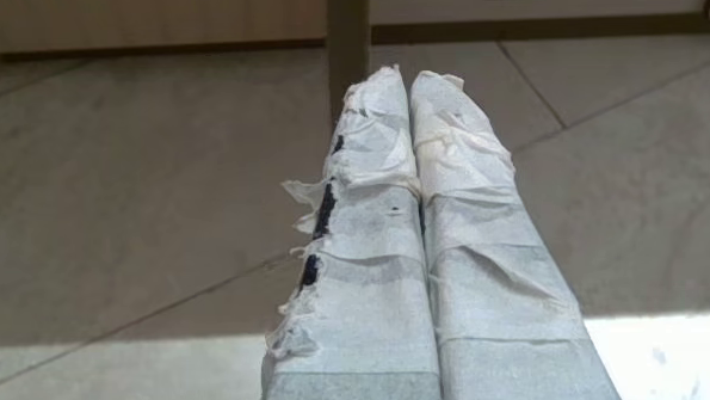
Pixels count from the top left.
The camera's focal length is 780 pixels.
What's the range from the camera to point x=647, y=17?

931 mm.

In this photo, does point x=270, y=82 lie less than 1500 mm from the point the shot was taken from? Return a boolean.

True

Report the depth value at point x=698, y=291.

789 mm.

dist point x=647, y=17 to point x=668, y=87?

91 mm.

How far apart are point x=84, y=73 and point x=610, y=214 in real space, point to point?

621 mm.

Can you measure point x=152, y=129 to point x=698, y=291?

605 mm.

